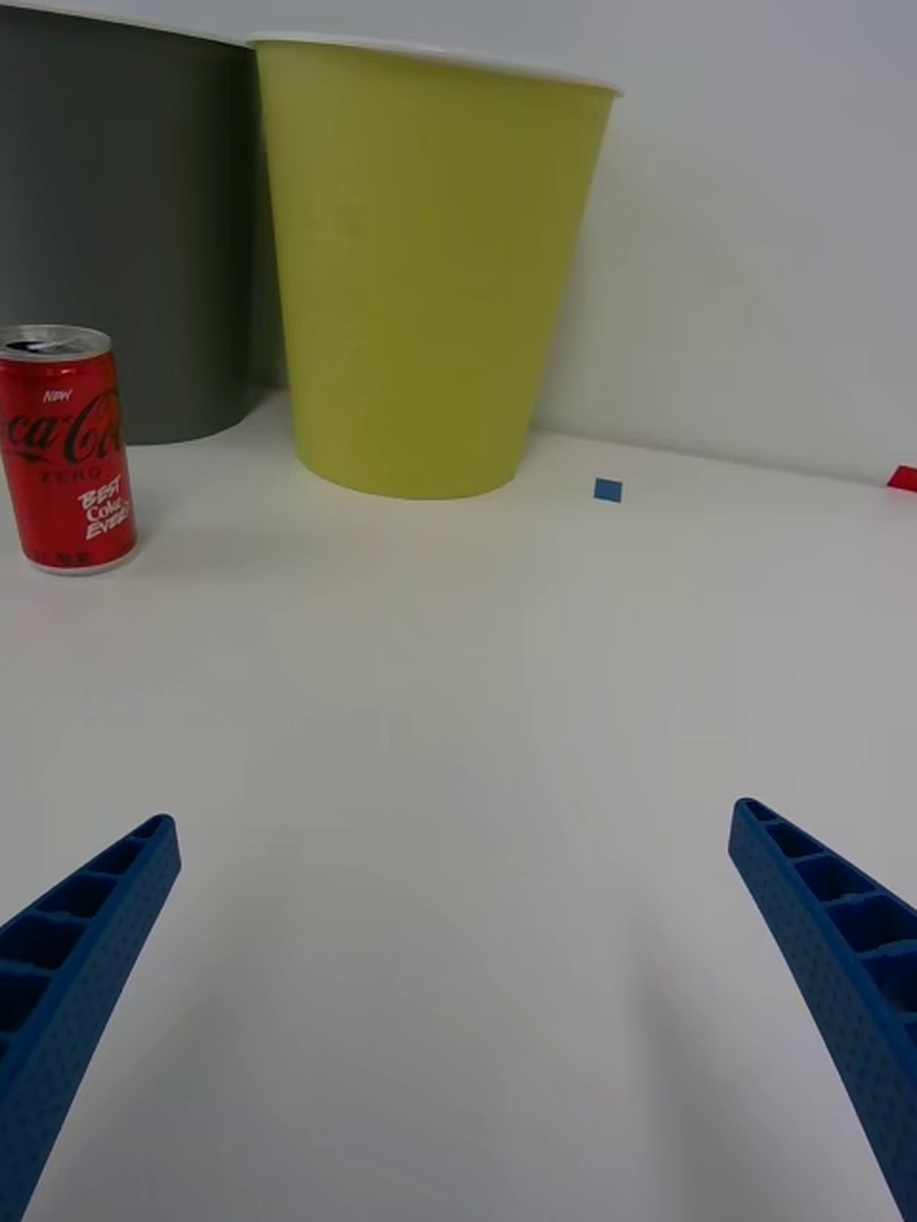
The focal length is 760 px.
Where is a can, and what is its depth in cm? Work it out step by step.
Position in the image: (65, 451)
Endpoints: (47, 325), (78, 571)
Apparent span = √((78 − 47)² + (571 − 325)²) = 248 px
Real span ≈ 11.2 cm
Depth = focal length × real span ÷ apparent span = 760 × 11.2 ÷ 248 = 34.3 cm
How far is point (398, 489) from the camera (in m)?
0.467
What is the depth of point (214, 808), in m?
0.247
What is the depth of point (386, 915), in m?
0.220
